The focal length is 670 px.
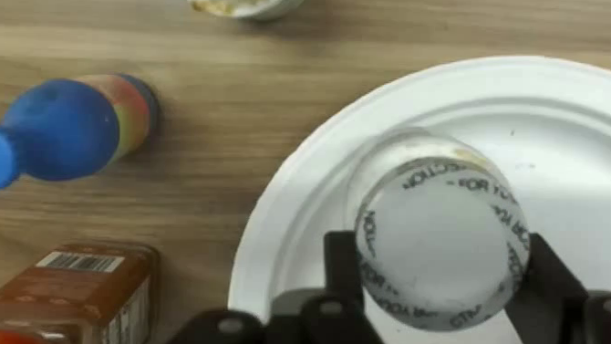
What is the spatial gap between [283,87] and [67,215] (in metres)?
0.109

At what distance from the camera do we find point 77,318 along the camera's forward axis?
215 millimetres

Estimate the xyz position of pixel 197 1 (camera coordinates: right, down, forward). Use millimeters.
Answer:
(-31, -48, 191)

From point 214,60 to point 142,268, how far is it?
3.48 inches

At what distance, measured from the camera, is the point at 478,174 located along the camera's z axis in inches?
5.90

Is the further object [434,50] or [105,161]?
[434,50]

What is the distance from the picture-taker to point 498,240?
0.489ft

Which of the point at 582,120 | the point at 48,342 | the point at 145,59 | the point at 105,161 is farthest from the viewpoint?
the point at 145,59

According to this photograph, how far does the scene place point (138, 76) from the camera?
27.4 cm

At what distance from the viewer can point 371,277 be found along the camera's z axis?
0.505ft

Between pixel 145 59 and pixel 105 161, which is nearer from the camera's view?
pixel 105 161

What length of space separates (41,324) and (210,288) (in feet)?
0.304

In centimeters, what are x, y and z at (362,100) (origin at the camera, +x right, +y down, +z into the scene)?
(2.1, -2.7, 25.1)

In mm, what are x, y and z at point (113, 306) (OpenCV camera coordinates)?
(-67, 47, 233)

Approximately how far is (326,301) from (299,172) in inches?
5.21

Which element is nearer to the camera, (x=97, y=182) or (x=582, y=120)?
(x=582, y=120)

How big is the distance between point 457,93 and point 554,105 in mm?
37

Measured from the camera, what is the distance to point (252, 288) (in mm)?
266

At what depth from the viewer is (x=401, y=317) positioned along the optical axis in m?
0.156

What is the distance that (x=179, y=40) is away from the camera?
26.9 centimetres

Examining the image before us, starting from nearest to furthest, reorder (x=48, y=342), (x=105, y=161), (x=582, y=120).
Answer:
(x=48, y=342) → (x=105, y=161) → (x=582, y=120)

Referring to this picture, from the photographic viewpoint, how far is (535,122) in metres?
0.257

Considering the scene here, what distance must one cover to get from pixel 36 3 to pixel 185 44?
0.061 m
